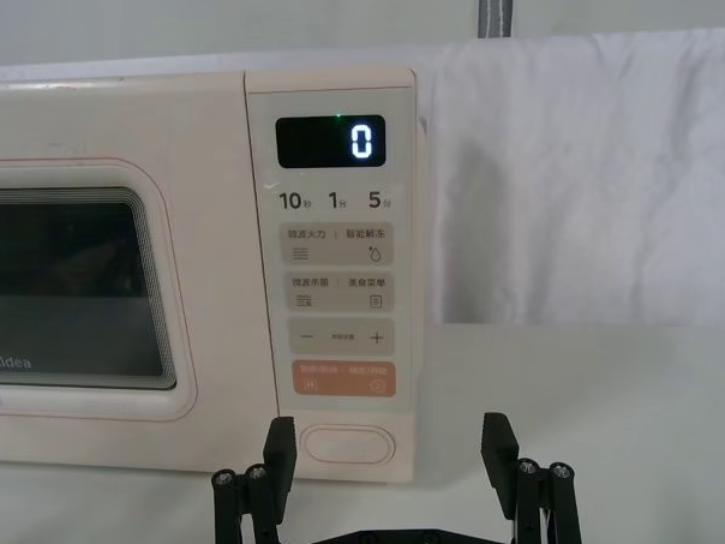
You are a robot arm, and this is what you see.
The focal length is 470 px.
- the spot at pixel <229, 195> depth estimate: 24.2cm
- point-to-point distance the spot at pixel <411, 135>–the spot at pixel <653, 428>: 30.1cm
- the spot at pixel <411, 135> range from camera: 22.3cm
